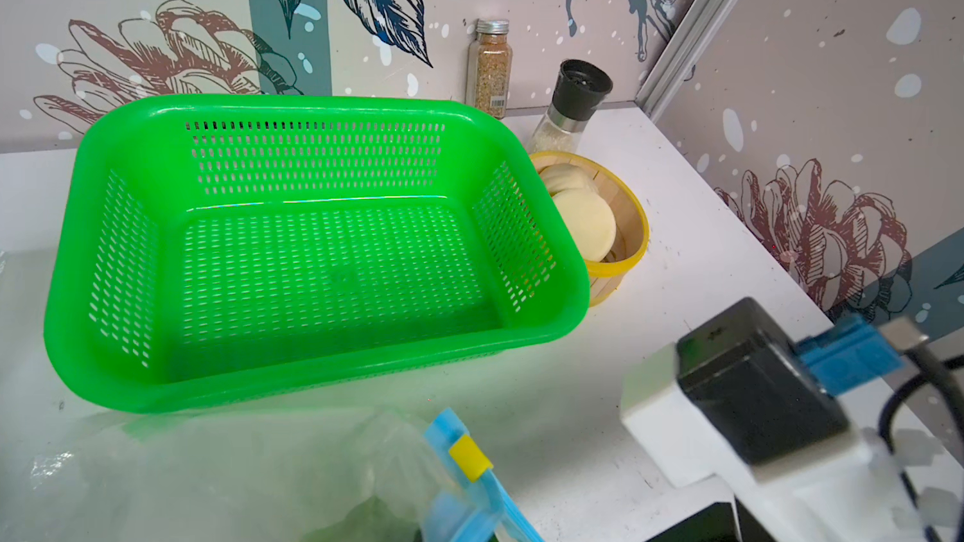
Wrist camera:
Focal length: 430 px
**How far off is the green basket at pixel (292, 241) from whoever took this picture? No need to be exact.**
17 inches.

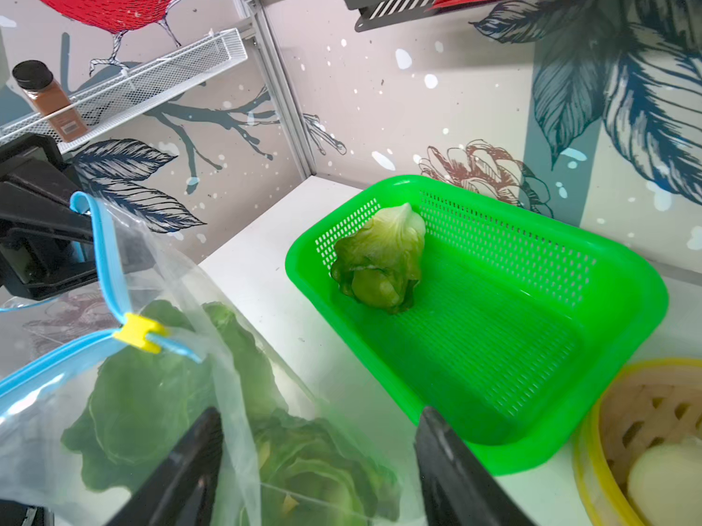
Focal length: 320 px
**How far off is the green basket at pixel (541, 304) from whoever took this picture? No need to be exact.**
16 inches.

